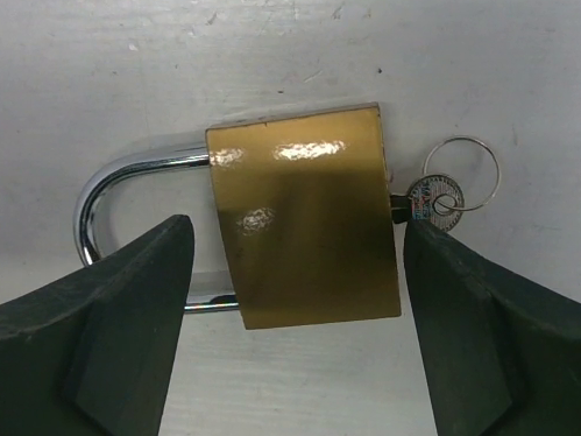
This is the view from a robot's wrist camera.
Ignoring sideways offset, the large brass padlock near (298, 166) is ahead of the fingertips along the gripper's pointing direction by 0.01 meters.
